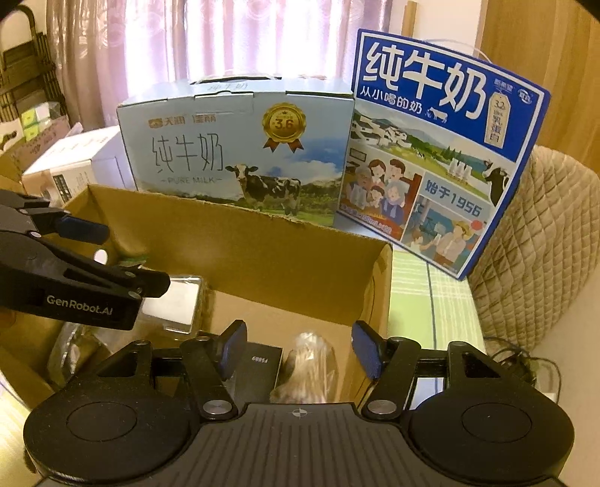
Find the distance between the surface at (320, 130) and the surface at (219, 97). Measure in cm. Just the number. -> 11.2
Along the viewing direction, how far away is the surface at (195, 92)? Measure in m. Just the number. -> 0.246
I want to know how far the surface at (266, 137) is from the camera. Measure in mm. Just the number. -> 279
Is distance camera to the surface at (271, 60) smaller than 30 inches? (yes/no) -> No
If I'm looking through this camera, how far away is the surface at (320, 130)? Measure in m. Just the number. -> 0.274
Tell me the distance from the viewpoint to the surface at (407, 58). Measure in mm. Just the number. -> 226
